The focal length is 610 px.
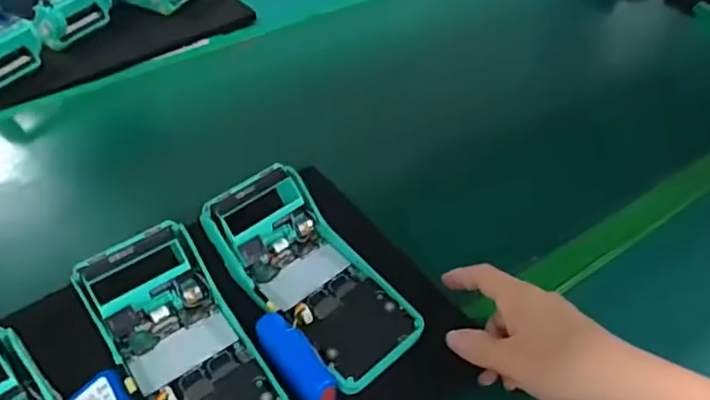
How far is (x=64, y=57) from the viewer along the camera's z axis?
2.427 feet

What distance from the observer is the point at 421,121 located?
0.92 m

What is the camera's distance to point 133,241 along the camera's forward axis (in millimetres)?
428

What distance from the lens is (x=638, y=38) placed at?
2.744 feet

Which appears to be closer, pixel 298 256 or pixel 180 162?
pixel 298 256

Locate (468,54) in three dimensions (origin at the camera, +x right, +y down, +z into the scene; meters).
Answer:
(0.164, -0.210, 0.855)

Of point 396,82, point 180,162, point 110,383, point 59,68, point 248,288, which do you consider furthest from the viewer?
point 180,162

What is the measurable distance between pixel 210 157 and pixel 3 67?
391 millimetres

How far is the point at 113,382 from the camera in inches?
15.87

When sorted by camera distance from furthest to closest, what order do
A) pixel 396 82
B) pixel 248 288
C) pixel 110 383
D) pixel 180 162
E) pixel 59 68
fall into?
pixel 180 162
pixel 396 82
pixel 59 68
pixel 248 288
pixel 110 383

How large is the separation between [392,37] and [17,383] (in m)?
0.69

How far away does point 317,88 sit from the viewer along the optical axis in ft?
3.24

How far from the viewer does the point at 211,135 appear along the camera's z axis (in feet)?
3.40

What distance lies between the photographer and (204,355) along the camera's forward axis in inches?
16.89

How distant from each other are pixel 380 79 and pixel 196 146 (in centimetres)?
33.4

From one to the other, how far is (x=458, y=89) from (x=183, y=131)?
1.523ft

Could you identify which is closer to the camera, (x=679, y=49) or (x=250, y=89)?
(x=679, y=49)

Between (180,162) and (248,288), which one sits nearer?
(248,288)

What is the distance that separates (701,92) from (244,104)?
2.265 feet

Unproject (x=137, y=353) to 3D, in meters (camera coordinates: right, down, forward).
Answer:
(-0.147, 0.104, 0.437)

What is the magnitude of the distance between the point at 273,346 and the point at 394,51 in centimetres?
61.4

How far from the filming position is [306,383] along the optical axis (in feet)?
1.30

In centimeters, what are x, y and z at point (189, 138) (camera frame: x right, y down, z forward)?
(-27.2, -10.3, 103.8)
